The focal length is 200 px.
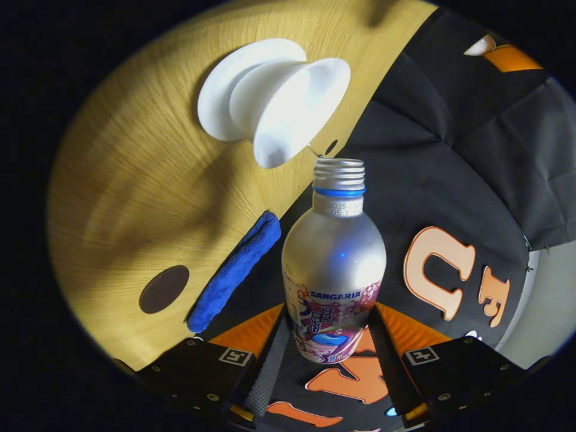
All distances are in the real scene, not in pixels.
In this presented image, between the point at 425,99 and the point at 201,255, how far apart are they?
0.72 m

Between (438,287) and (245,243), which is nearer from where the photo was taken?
(245,243)

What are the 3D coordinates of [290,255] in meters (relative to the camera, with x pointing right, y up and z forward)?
(0.001, -0.023, 0.095)

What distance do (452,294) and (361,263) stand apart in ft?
1.93

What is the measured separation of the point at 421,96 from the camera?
38.7 cm

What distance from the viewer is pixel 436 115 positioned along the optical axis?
39.4cm

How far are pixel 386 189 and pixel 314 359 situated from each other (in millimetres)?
519

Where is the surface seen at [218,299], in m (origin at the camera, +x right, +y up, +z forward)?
(-0.076, -0.095, 0.172)

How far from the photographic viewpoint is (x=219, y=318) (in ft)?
1.40

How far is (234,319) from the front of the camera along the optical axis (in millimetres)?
421

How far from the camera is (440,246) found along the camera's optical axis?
1.392 feet

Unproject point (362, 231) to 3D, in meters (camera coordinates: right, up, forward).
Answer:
(0.035, -0.008, 0.086)

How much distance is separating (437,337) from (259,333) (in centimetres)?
10.1

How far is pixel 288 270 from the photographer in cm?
9.6

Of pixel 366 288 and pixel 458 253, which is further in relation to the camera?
pixel 458 253

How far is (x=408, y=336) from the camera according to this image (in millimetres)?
67

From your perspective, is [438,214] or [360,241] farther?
[438,214]

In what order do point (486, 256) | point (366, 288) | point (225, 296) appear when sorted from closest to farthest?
point (366, 288), point (225, 296), point (486, 256)

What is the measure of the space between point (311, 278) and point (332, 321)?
37 millimetres

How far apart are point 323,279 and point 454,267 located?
595mm

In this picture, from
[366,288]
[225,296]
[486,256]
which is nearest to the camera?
[366,288]

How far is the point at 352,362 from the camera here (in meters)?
0.33

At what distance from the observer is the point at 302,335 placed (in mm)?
110
